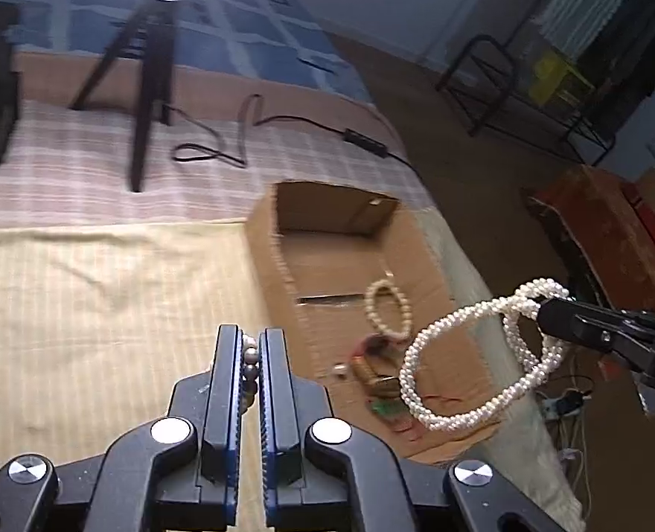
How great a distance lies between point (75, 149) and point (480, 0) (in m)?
2.222

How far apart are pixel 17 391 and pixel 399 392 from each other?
11.86 inches

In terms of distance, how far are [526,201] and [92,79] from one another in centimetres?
176.7

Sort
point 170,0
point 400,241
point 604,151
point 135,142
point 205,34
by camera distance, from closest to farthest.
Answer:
point 170,0, point 135,142, point 400,241, point 205,34, point 604,151

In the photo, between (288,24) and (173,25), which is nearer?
(173,25)

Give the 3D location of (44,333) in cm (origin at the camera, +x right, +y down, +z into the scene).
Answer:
(-19.5, 5.2, 27.5)

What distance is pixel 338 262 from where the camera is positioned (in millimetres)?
466

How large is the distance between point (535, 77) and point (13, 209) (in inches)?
90.89

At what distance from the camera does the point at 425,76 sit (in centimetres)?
211.7

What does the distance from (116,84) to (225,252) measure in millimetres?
253

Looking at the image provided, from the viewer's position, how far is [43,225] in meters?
0.318

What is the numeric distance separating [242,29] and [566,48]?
1.822m

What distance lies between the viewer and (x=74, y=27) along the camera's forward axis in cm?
50.5

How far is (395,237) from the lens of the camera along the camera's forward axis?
49.2 cm

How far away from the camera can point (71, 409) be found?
259 mm

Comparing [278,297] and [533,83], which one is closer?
[278,297]

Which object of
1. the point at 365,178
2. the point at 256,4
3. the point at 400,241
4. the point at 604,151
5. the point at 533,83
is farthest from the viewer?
the point at 604,151

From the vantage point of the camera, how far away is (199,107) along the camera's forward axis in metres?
0.512

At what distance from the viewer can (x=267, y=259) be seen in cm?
36.9

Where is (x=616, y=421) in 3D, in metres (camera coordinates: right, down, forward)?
(0.994, 0.533, 1.262)

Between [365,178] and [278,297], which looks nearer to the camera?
[278,297]

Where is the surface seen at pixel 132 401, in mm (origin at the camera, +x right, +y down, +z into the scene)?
(-130, 96, 286)

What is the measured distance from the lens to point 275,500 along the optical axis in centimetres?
6.6
